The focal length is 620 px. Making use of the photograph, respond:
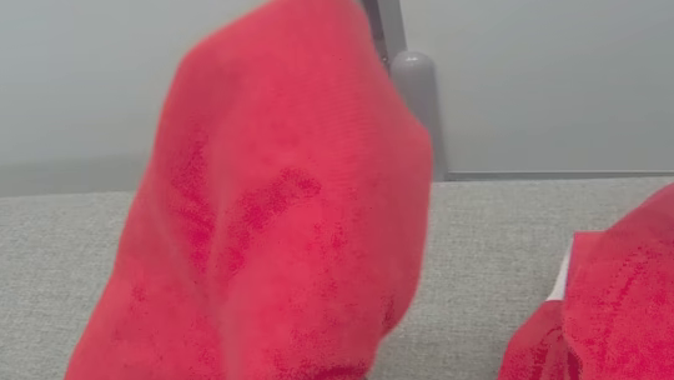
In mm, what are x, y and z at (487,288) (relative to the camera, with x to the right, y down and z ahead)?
(70, 46, 290)

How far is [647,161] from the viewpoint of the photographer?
65.9 cm

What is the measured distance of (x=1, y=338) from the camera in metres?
0.33

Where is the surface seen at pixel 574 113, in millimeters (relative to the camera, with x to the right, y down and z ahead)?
(226, -71, 624)

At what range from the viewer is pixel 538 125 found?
0.64 m

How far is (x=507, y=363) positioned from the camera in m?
0.23

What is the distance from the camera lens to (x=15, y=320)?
341 mm

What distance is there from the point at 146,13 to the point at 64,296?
0.33 meters

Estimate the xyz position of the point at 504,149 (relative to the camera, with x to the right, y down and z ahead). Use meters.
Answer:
(0.175, -0.040, 0.678)

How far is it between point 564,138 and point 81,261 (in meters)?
0.49

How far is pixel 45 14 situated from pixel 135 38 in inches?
3.49

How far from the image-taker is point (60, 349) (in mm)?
317

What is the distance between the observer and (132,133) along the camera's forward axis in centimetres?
72.2

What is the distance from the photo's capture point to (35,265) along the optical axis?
373 mm

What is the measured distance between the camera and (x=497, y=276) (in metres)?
0.29
